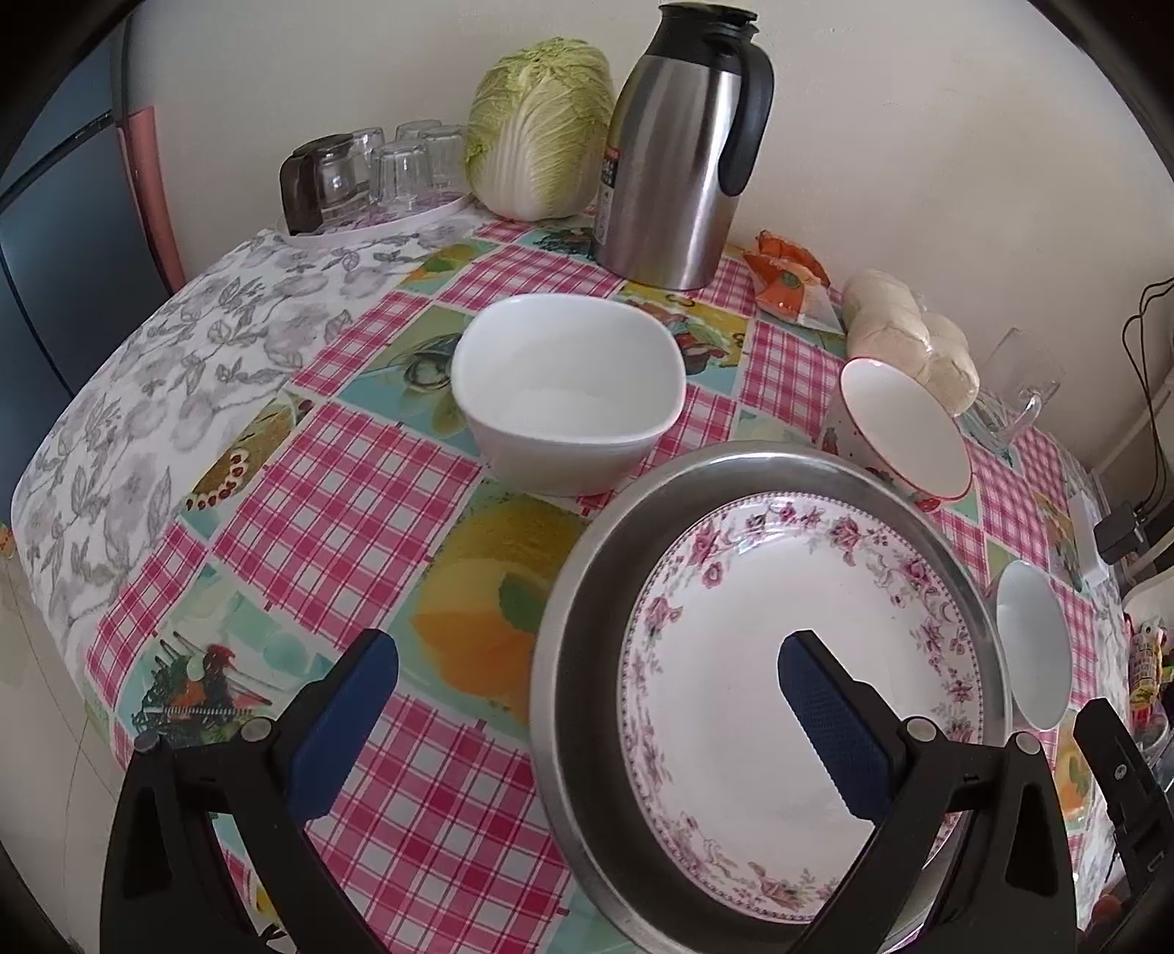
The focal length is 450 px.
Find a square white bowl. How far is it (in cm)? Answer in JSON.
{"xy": [566, 397], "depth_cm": 26.8}
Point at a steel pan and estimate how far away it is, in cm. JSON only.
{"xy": [580, 661], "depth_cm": 13.3}
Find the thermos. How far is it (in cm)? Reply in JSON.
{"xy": [679, 147], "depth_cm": 25.8}
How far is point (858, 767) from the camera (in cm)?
6.4
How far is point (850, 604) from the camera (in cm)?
18.5
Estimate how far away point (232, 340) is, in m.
0.278
